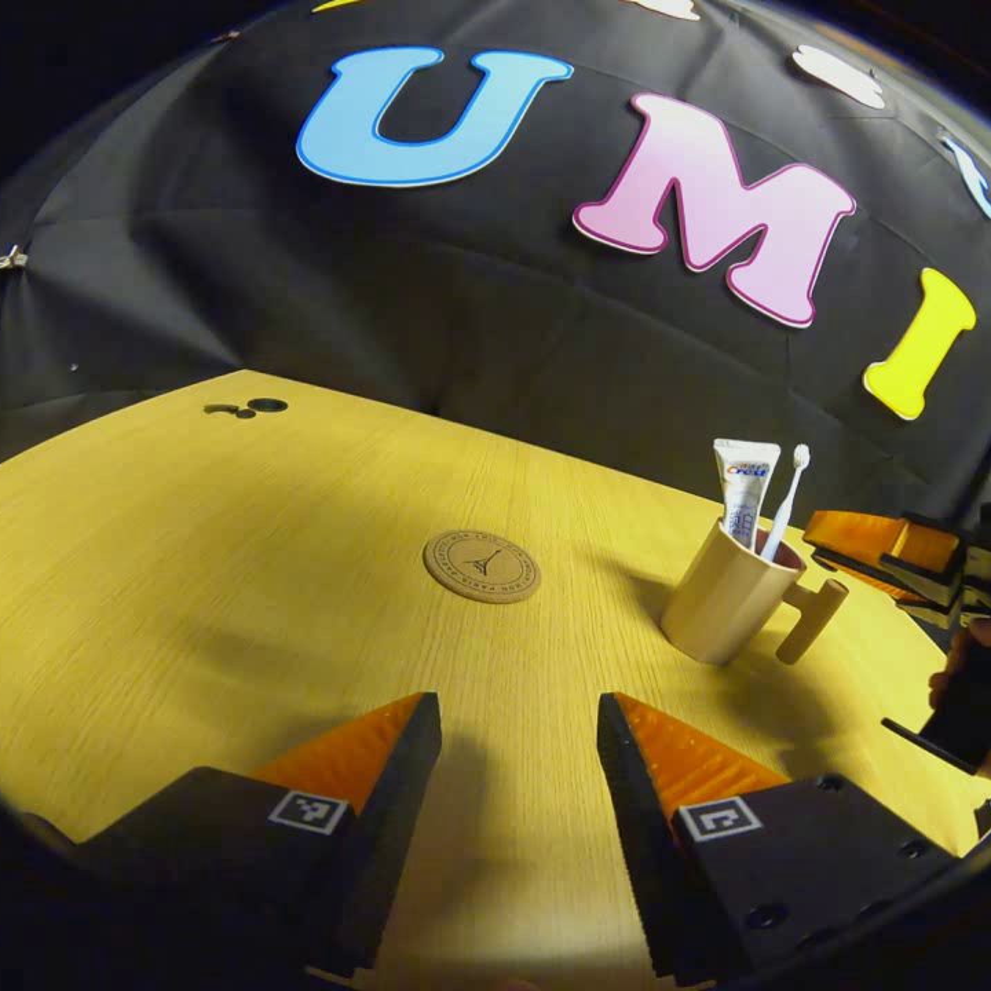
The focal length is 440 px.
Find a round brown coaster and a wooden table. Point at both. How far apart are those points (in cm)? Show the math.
Round brown coaster: at (481, 566), depth ≈ 32.7 cm
Wooden table: at (200, 592), depth ≈ 20.1 cm
Difference across the image ≈ 15.6 cm
Depth difference = 32.7 - 20.1 = 12.6 cm
Distance = sqrt(difference across the image^2 + depth difference^2) = sqrt(15.6^2 + 12.6^2) = 20.1 cm
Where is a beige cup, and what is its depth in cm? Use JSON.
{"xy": [720, 606], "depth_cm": 27.7}
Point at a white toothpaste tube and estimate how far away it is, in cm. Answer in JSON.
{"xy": [746, 482], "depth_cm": 29.3}
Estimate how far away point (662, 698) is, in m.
0.25
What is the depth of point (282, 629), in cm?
20.7
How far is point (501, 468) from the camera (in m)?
0.53
